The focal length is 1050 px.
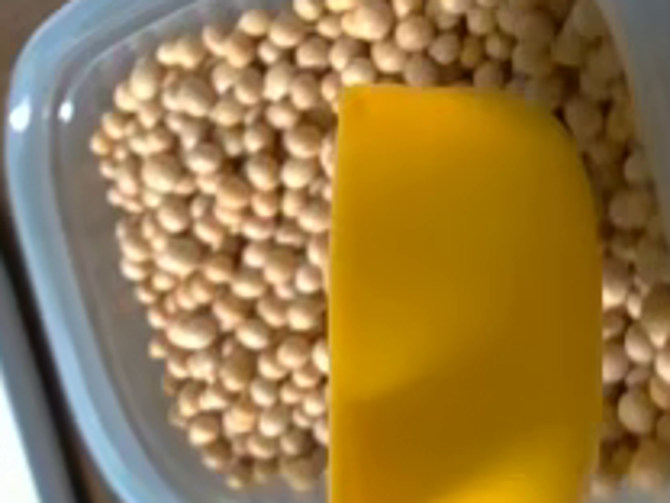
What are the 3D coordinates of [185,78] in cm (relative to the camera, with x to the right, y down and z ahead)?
(-3.0, -3.4, 20.6)

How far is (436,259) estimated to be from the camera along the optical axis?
113 millimetres

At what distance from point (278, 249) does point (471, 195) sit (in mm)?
92

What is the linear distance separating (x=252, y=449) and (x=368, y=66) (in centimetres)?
8.6

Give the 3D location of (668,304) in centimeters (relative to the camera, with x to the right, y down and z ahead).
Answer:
(4.9, 0.8, 15.6)

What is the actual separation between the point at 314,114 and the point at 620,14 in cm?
7.6

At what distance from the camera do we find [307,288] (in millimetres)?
199

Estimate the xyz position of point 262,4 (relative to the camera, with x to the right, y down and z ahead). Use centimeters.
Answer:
(-1.3, -4.4, 18.6)

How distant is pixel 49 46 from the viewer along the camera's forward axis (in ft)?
0.69

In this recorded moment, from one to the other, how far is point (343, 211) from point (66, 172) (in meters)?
0.13

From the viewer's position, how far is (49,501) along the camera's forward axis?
0.39 metres

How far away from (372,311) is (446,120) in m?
0.03

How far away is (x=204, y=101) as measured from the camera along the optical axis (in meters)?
0.20

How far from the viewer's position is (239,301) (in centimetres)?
21.4

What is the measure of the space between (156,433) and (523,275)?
0.455 ft

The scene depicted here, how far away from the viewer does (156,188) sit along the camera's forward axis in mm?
220

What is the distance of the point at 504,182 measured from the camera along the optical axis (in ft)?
0.39

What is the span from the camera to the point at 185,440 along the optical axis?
0.23 meters
